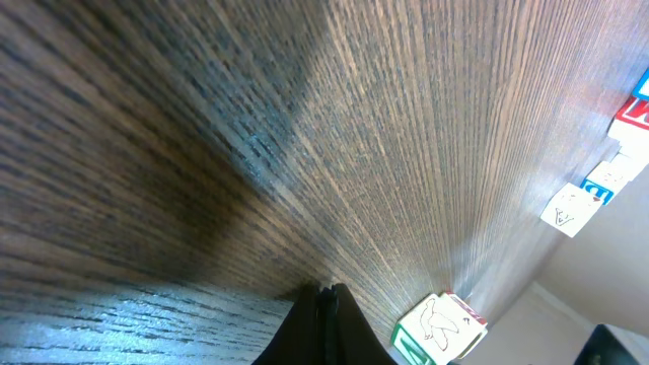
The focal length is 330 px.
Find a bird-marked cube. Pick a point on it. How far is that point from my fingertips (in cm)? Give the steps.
Where the fingertips would meet: at (322, 299), depth: about 9.5 cm
Bird-marked cube: at (573, 206), depth: about 28.1 cm
Ahead = object depth - fingertip depth = 28.1 - 9.5 = 18.6 cm
Right of the fingertips: about 21.4 cm
Down from the fingertips: about -1.4 cm
Straight-line distance = sqrt(ahead^2 + right^2 + down^2) = sqrt(18.6^2 + 21.4^2 + (-1.4)^2) = 28.4 cm
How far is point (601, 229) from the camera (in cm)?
68.0
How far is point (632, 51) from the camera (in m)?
0.170
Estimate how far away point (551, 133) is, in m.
0.164
